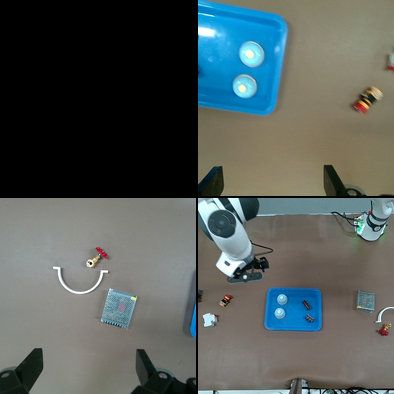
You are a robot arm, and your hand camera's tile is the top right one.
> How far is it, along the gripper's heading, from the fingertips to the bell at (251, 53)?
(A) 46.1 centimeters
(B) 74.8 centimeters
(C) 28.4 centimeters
C
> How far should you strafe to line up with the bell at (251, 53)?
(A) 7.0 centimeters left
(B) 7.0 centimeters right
A
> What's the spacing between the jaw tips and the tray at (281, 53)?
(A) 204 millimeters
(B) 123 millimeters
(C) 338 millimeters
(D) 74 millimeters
C
